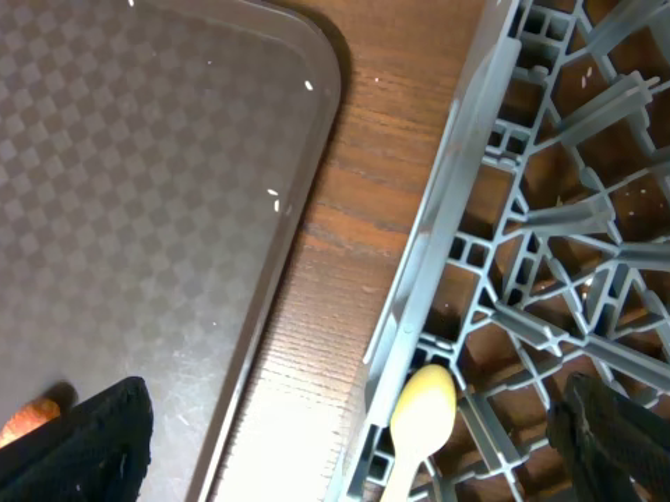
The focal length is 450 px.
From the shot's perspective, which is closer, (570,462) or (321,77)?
(570,462)

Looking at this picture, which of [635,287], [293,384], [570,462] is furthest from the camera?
[293,384]

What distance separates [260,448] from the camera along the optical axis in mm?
286

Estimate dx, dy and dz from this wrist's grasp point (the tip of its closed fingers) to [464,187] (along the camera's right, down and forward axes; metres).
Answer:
(0.047, -0.059, 0.076)

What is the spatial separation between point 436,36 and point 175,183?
7.24 inches

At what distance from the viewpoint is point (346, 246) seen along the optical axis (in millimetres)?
277

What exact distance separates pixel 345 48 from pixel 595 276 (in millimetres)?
198

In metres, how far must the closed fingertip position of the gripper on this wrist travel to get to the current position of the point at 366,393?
0.109

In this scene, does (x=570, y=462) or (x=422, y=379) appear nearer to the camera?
(x=570, y=462)

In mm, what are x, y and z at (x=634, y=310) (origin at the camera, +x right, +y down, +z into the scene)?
(165, 33, 243)

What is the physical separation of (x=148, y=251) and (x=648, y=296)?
292mm

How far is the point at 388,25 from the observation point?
0.272 metres

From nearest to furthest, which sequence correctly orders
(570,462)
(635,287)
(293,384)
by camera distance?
(570,462), (635,287), (293,384)

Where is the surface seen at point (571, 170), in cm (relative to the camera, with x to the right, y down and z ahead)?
(13.7, -4.6, 25.7)

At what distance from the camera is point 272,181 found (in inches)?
11.02

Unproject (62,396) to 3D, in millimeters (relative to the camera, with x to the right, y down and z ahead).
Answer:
(-177, 95, 297)

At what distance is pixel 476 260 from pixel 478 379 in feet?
0.238

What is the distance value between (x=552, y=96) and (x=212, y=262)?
22.5 cm

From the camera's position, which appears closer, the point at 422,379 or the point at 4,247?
the point at 422,379

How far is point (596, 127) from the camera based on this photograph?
20.8 cm

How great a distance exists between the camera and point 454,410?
242 millimetres

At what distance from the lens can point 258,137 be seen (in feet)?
0.921

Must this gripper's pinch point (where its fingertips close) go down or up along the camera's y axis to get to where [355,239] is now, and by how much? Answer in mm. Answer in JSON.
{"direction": "up", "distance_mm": 42}

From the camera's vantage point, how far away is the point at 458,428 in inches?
10.48

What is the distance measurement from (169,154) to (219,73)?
0.060m

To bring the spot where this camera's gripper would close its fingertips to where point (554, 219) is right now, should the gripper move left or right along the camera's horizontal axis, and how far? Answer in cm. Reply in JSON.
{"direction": "right", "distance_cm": 10.1}

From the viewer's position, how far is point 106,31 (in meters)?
0.291
